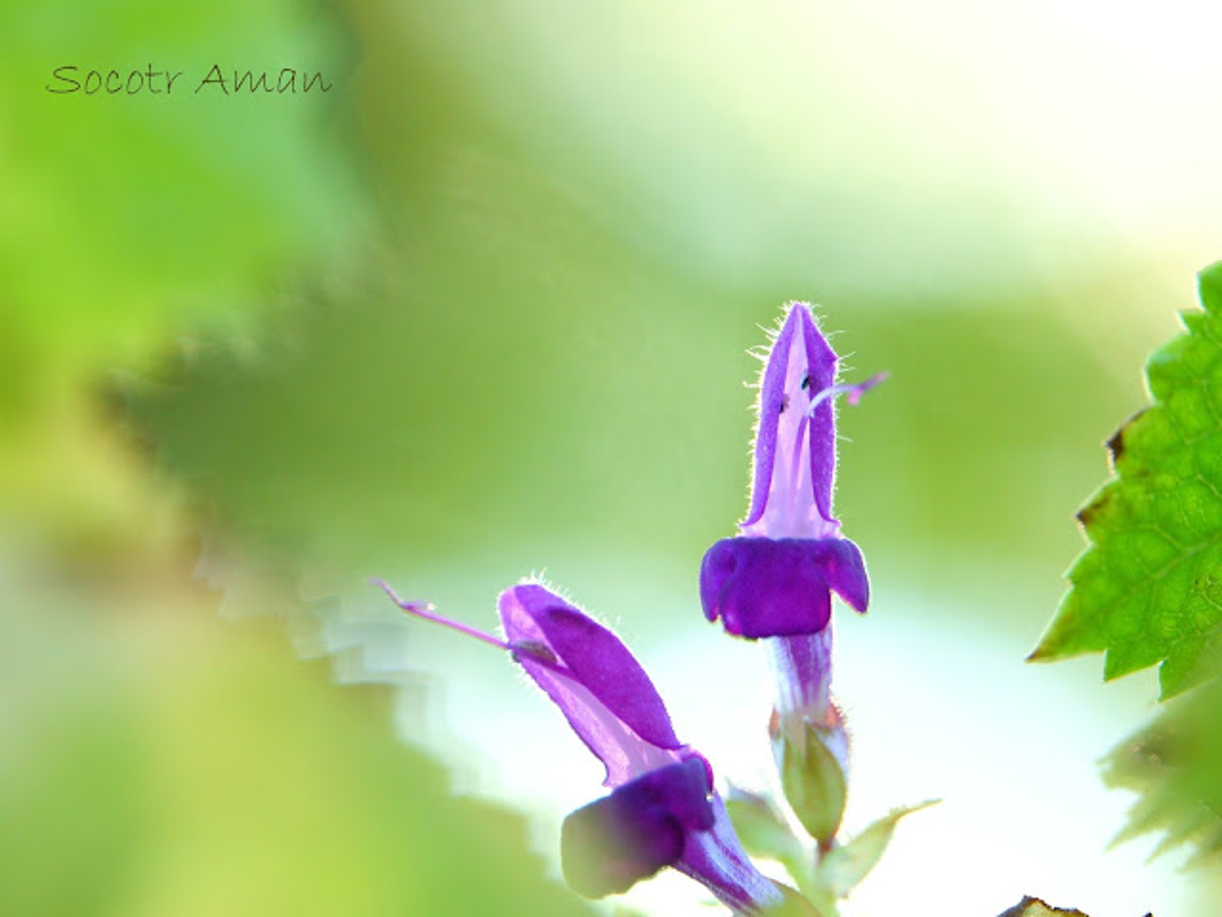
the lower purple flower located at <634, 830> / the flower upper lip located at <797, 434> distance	3.4 centimeters
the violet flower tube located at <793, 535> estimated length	2.9 centimeters
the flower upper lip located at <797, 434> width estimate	0.5 centimeters
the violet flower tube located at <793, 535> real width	1.0 centimeters
